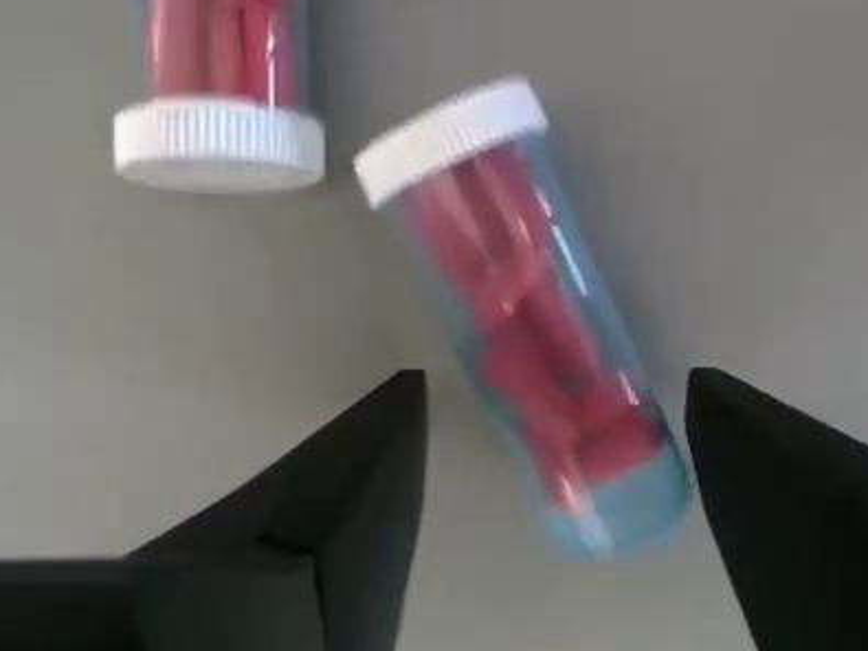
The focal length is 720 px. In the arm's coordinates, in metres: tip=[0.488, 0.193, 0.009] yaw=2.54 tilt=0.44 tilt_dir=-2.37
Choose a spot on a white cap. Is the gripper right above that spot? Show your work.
White cap: at (482, 117)
Where the gripper would land: (576, 408)
Gap right in the picture ≈ -0.016 m
Gap up in the picture ≈ 0.038 m
Picture right, in the arm's axes = (cos(yaw), sin(yaw)) = (cos(2.54), sin(2.54)) = (-0.824, 0.566)
Picture up, in the arm's axes = (-sin(yaw), cos(yaw)) = (-0.566, -0.824)
Move = gap right · picture right + gap up · picture up = -0.016 · (-0.824, 0.566) + 0.038 · (-0.566, -0.824) = (-0.008, -0.040) m
Goal = tip + move = (0.488, 0.193) + (-0.008, -0.040) = (0.480, 0.153) m
Distance to move = √((-0.008)² + (-0.040)²) = 0.041 m
Lined up (within 0.02 m)? 0.041 ≥ 0.02, so no
